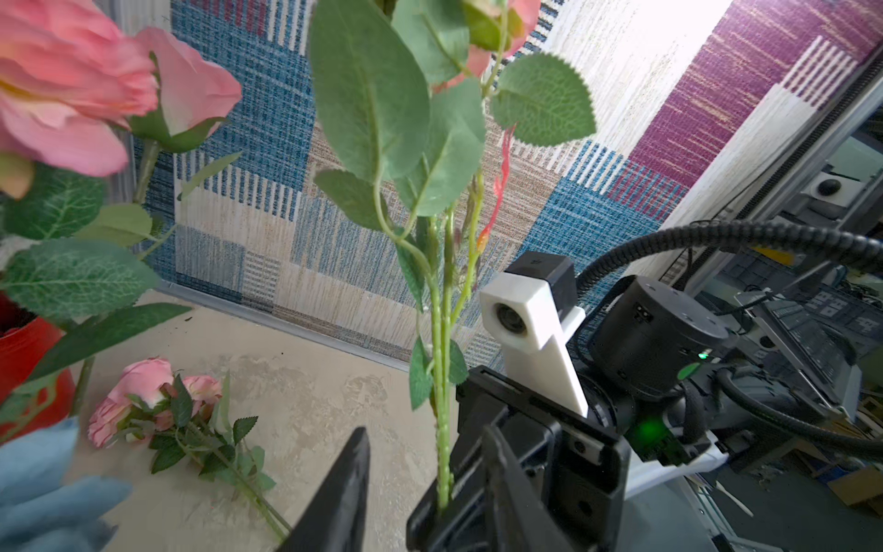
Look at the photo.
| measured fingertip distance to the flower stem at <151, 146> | 22 cm |
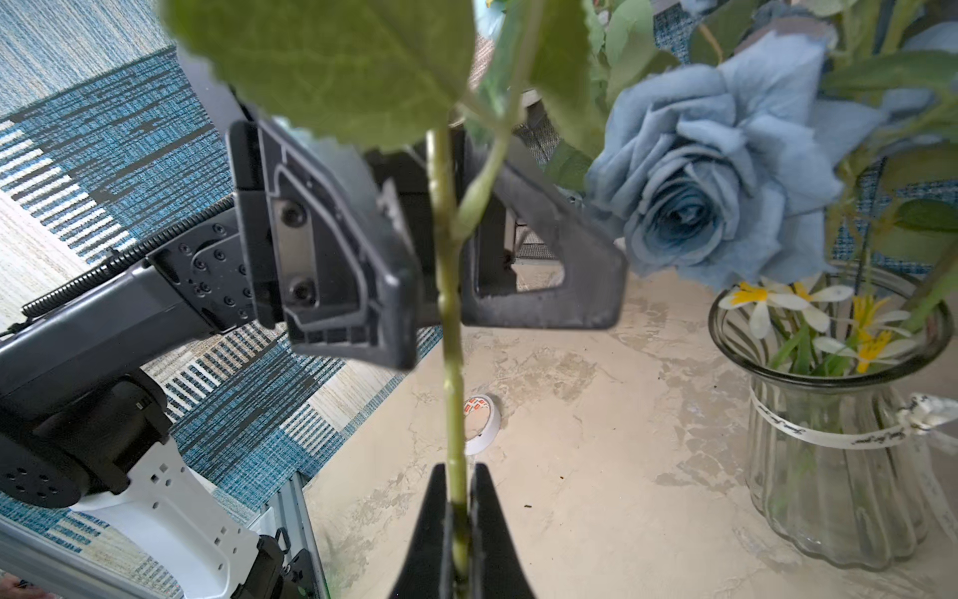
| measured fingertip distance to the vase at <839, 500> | 30 cm |
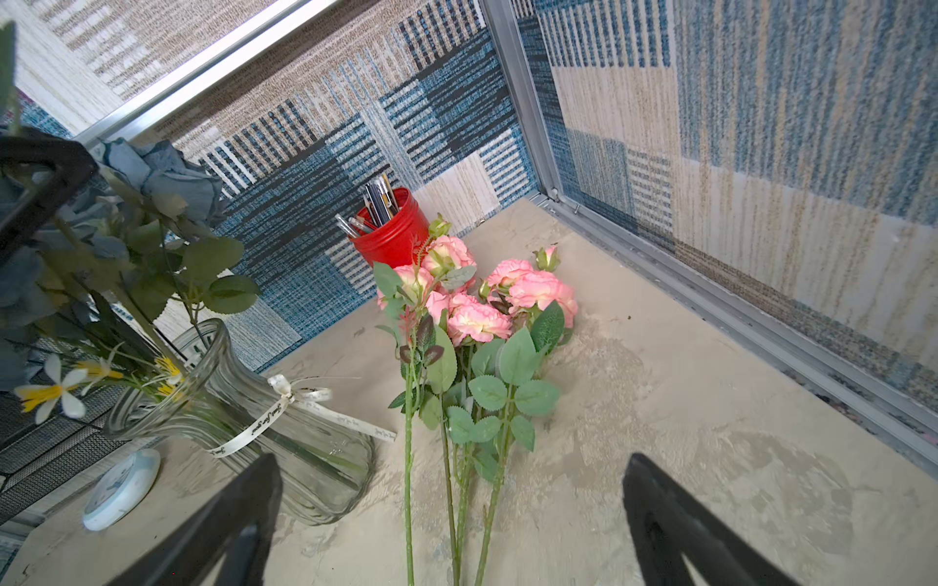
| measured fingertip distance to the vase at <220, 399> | 26 cm |
